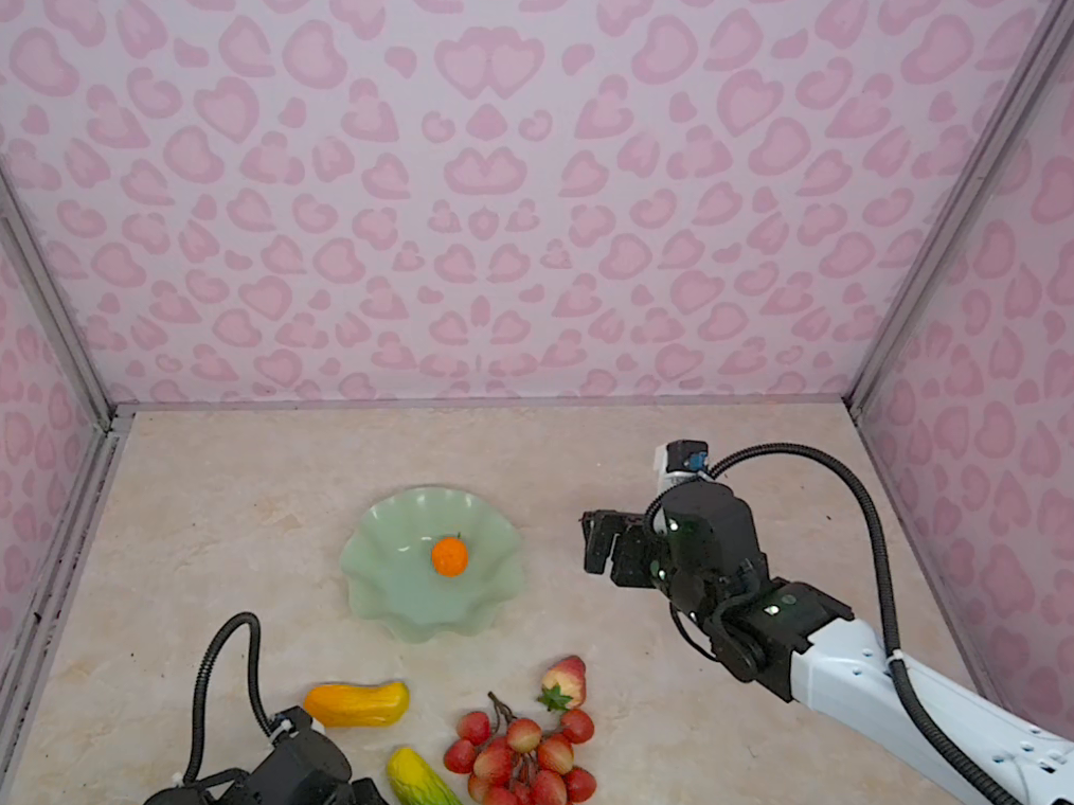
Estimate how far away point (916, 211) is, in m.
1.024
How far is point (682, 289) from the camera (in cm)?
111.7
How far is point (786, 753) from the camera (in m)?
0.885
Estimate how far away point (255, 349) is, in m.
1.192
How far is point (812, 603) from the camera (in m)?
0.605
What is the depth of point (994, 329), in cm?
99.3
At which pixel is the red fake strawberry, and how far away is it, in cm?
(564, 682), 89.0 cm
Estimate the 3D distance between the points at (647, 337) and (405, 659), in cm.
59.6
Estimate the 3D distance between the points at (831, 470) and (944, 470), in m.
0.556
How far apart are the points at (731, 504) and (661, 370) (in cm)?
64.5
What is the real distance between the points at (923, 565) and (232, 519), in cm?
96.1
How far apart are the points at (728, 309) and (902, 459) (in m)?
0.348
